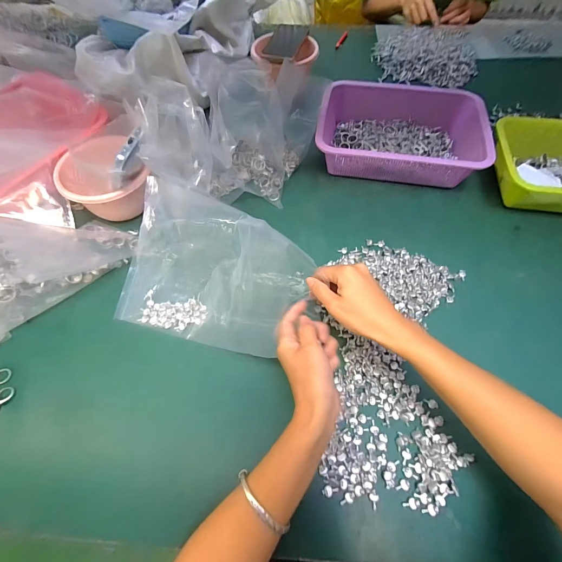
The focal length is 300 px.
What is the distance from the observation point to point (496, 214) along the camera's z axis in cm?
56.0

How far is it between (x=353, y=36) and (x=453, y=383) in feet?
3.343

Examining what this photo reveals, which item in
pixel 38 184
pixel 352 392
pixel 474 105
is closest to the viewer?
pixel 352 392

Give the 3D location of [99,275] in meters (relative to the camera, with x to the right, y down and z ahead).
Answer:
(-0.297, -0.008, 0.497)

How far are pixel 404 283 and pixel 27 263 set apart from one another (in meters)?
0.569

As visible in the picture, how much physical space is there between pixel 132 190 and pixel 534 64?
1184 millimetres

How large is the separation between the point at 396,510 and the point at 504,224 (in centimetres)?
49.8

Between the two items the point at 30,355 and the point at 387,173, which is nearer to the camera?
the point at 30,355

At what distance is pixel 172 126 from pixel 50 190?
0.245 metres

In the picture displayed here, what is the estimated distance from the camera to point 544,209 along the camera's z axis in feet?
1.822

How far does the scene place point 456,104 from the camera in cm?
61.1

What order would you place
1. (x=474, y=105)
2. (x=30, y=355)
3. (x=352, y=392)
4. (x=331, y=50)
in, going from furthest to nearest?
1. (x=331, y=50)
2. (x=474, y=105)
3. (x=30, y=355)
4. (x=352, y=392)

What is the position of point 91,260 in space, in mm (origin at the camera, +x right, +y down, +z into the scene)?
(-306, -33, 490)

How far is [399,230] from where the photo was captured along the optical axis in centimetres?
53.7

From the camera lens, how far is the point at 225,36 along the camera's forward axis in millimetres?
699

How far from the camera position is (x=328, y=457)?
0.357 metres

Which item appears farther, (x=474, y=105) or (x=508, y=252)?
(x=474, y=105)

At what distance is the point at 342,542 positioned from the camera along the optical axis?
320 mm

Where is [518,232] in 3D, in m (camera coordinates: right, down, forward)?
(0.420, -0.086, 0.536)

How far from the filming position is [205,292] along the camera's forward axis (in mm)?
404

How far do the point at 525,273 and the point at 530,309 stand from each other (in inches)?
2.67

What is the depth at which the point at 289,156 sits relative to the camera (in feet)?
1.993
